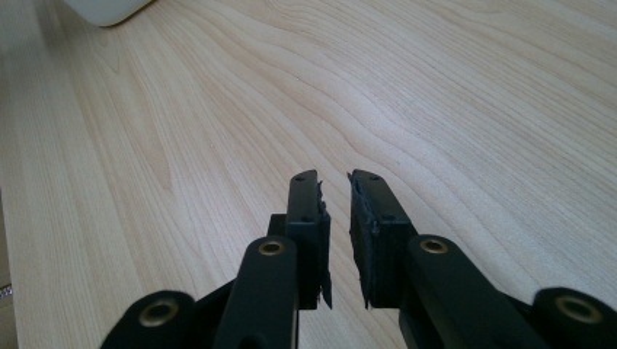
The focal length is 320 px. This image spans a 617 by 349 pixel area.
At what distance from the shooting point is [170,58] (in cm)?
26.3

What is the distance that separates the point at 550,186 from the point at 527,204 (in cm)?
1.4

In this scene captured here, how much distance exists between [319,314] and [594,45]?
206mm

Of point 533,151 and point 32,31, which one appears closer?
point 533,151

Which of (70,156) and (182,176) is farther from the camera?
(70,156)

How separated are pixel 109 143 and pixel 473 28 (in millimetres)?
267

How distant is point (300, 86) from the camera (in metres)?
0.214

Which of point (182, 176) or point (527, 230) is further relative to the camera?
point (182, 176)

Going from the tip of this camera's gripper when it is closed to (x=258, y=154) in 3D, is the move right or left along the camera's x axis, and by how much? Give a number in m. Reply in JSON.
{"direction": "left", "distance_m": 0.040}

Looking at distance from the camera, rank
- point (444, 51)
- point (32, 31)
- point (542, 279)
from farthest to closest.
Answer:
point (32, 31) → point (444, 51) → point (542, 279)

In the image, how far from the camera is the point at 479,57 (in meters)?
0.188

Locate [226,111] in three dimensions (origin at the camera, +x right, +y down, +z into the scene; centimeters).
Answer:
(-5.7, -4.4, 22.1)

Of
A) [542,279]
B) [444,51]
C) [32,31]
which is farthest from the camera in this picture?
[32,31]

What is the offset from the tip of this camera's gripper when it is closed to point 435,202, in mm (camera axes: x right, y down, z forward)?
(56, 8, 47)

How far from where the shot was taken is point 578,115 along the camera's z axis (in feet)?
0.522

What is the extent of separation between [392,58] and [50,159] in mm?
271

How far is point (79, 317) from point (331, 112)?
193 mm

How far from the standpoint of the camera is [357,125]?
0.189 meters

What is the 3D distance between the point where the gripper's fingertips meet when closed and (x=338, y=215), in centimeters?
5.9

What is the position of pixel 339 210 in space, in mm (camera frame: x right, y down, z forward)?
(17, 19, 170)

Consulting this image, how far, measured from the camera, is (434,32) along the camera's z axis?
8.04 inches

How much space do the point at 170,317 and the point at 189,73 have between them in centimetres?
23.1

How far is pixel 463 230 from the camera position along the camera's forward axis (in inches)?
5.91

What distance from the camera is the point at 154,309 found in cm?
5.6

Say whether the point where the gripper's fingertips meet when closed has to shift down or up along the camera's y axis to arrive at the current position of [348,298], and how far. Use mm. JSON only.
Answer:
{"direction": "down", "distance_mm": 53}

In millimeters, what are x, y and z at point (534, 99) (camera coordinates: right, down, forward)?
(122, -40, 168)

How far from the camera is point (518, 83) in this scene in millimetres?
175
